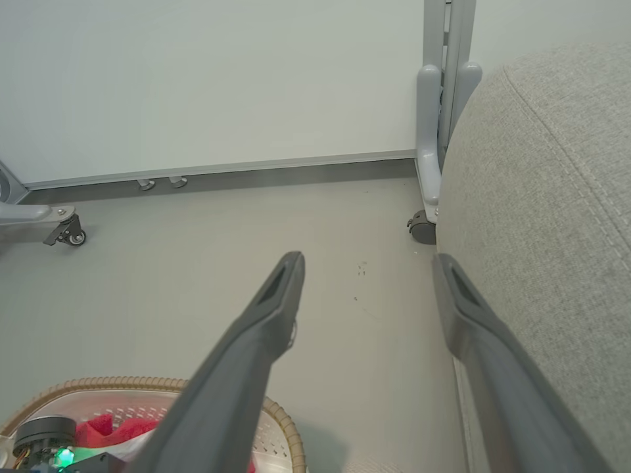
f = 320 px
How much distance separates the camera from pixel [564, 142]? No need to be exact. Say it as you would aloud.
one hundred seventy-seven millimetres
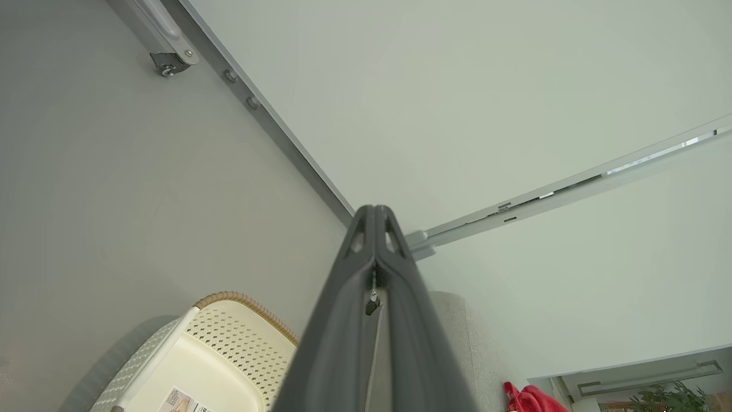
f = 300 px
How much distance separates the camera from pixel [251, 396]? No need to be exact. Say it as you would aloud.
five hundred twenty-eight millimetres
